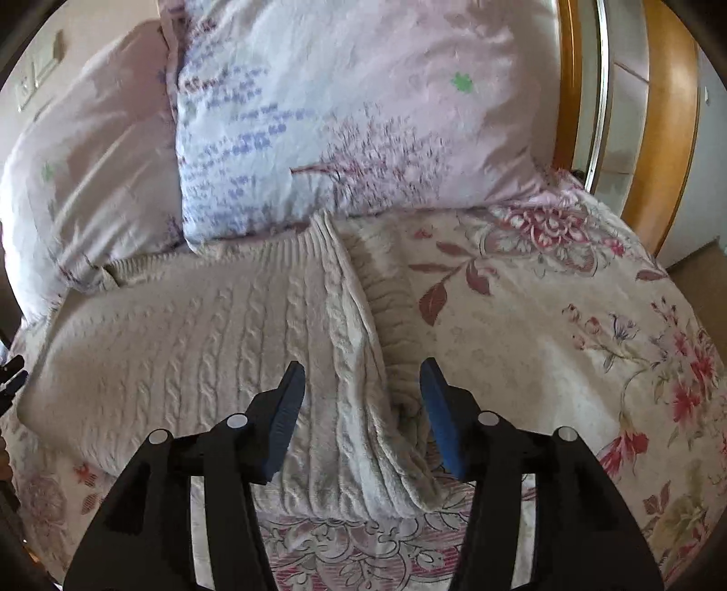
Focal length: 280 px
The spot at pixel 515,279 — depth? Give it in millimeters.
about 197 millimeters
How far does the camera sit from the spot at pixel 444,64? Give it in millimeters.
about 181 millimeters
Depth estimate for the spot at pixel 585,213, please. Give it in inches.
about 9.6 inches
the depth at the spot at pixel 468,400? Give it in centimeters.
about 8.7 centimeters
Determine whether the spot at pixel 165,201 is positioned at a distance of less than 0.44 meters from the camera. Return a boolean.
true
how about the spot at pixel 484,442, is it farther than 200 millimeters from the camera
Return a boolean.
false
